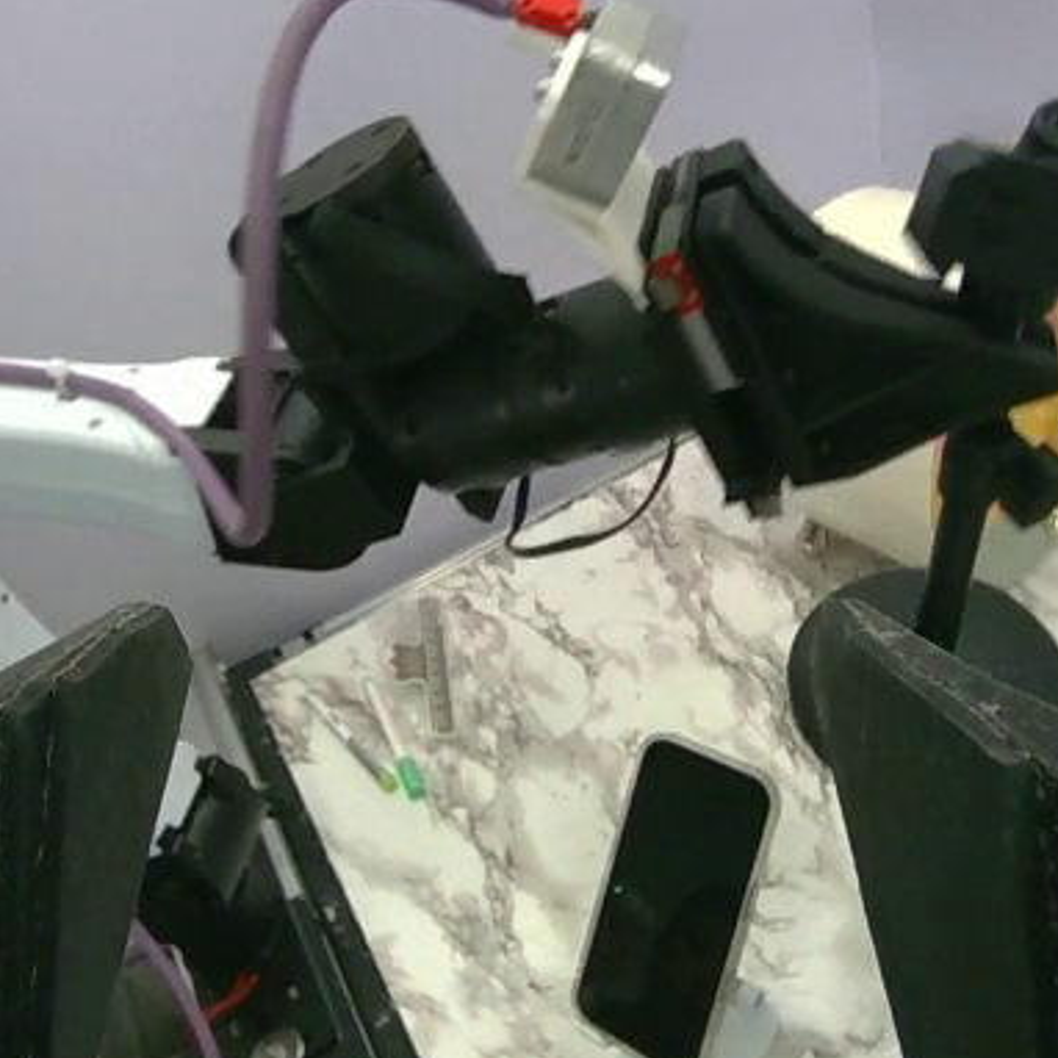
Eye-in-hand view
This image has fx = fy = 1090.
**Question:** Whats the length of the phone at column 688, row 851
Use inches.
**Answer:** 5.7

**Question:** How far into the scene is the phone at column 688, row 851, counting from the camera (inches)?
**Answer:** 20.1

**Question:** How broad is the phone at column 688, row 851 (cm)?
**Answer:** 7.4

